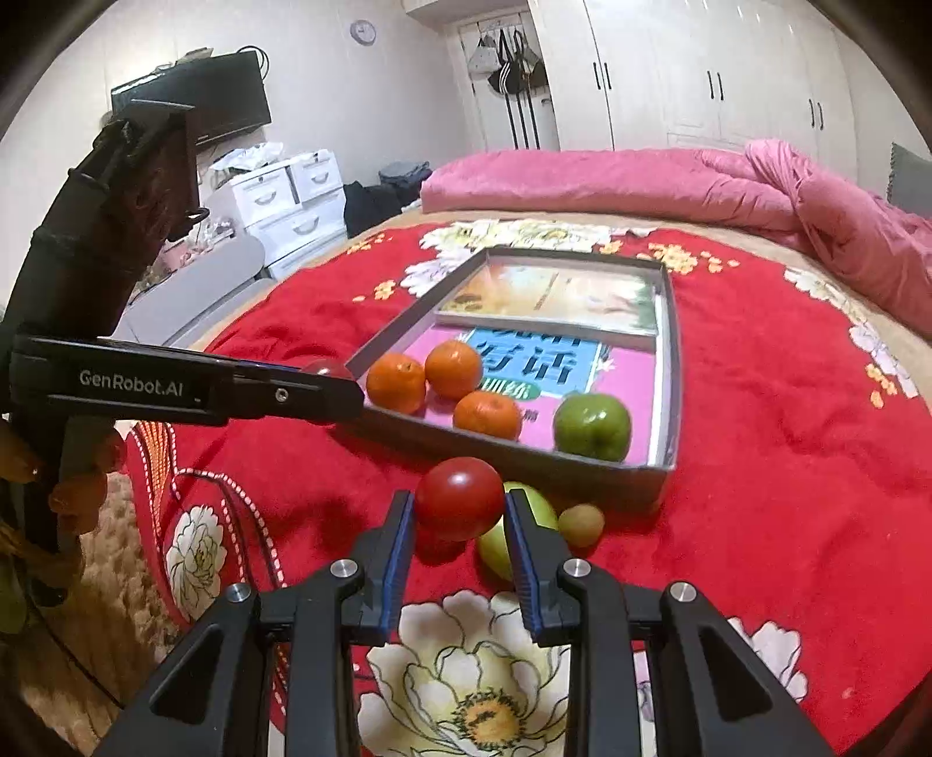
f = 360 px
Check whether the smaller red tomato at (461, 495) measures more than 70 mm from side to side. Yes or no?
No.
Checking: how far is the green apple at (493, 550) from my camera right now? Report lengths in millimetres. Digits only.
149
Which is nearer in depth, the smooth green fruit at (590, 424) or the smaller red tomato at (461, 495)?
smaller red tomato
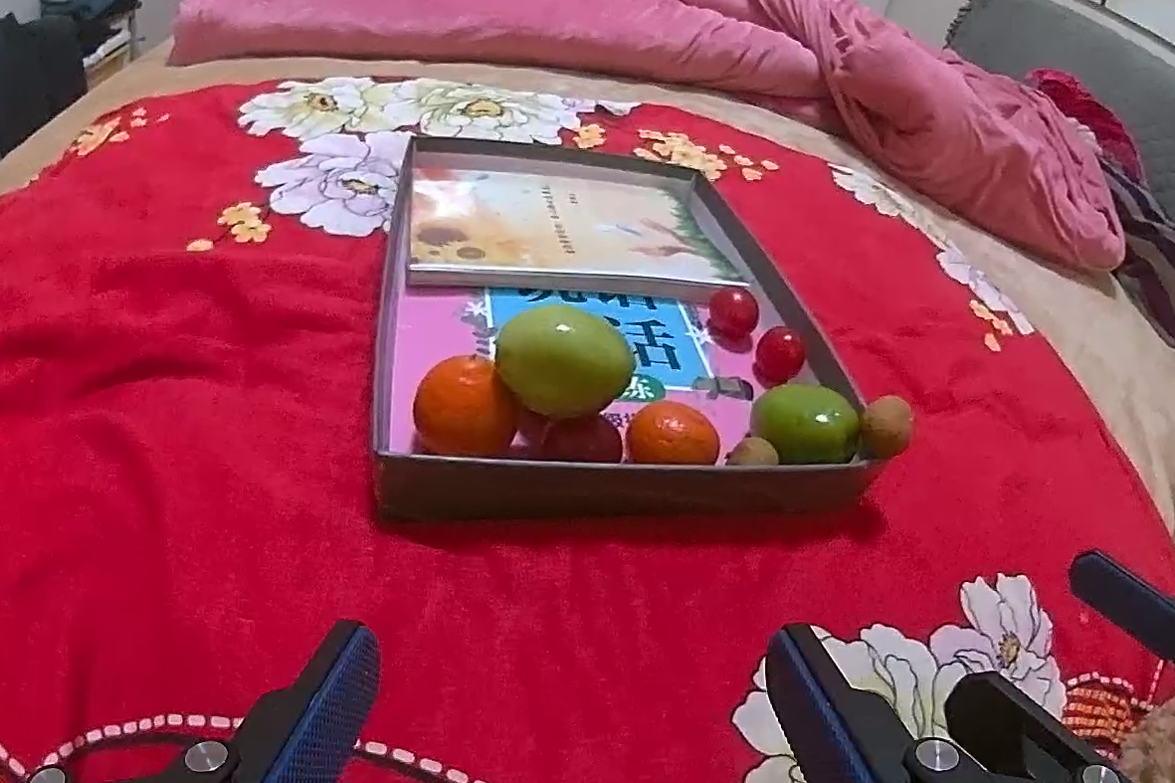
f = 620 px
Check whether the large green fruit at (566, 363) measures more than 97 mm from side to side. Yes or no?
No.
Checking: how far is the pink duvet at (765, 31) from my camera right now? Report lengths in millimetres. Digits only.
709
